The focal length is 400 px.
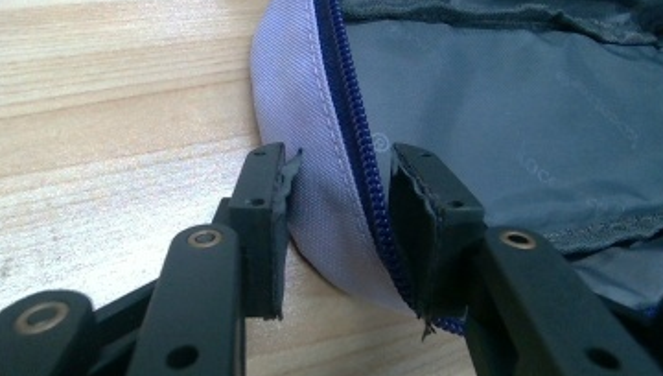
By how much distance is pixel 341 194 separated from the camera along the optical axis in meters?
0.08

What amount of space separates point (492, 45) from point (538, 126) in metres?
0.04

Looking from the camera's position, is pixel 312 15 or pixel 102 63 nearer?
pixel 312 15

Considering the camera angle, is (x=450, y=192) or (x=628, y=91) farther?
(x=628, y=91)

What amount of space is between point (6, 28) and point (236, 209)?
101mm

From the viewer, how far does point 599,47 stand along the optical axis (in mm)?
180

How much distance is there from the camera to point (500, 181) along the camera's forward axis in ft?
0.43

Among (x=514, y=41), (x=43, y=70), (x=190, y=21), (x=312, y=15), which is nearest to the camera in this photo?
(x=312, y=15)

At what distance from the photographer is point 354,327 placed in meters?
0.11

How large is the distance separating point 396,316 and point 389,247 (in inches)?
1.74

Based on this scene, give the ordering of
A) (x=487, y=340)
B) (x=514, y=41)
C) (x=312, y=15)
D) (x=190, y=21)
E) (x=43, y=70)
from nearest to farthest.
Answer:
1. (x=487, y=340)
2. (x=312, y=15)
3. (x=43, y=70)
4. (x=190, y=21)
5. (x=514, y=41)

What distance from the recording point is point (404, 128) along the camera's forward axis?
4.99 inches

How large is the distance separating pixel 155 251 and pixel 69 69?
6.0 centimetres

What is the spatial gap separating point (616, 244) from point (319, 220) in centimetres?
10.3

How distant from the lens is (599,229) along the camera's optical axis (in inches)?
5.28

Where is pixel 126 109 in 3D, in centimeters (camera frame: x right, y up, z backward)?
(-6.0, 2.3, -11.2)

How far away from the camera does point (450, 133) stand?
0.446 ft

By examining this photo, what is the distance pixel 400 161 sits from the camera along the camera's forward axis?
0.290ft

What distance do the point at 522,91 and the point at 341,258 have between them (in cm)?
11.1

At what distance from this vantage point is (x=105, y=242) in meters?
0.10

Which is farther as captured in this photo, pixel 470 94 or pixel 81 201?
pixel 470 94

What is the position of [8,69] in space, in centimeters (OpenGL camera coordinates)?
(-9.0, 3.3, -10.6)

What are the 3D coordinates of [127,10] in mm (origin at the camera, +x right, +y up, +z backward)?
(-66, 57, -124)
